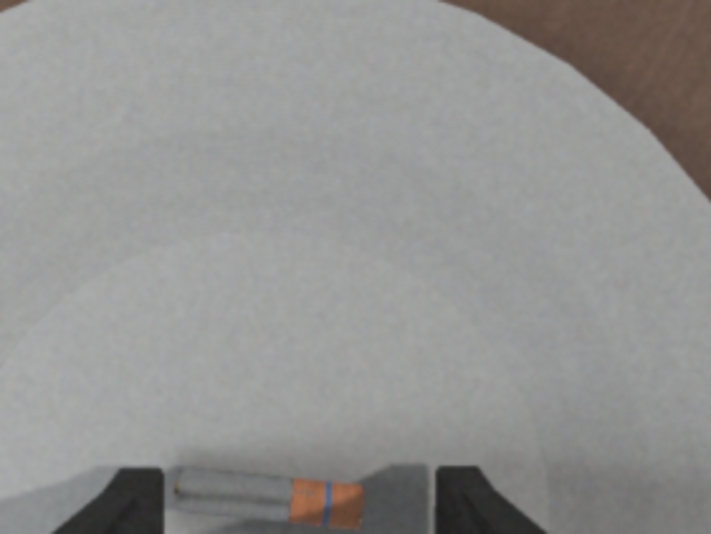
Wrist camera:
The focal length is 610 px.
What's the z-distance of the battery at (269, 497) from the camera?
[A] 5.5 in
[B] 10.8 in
[A] 5.5 in

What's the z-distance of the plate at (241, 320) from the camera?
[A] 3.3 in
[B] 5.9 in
[B] 5.9 in

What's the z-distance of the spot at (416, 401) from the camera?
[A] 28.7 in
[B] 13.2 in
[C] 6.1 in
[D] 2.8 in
[C] 6.1 in

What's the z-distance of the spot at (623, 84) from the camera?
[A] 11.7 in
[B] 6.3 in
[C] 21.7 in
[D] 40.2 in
[B] 6.3 in

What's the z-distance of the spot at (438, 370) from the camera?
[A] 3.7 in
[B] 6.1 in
[B] 6.1 in

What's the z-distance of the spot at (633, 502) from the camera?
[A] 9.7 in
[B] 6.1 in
[B] 6.1 in

